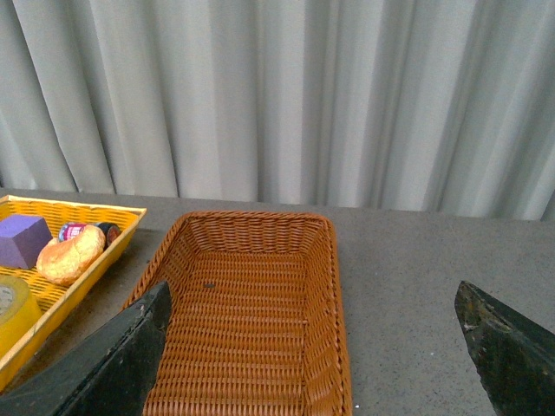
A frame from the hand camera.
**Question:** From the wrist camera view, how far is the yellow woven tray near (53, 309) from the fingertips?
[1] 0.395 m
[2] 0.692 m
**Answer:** [1] 0.395 m

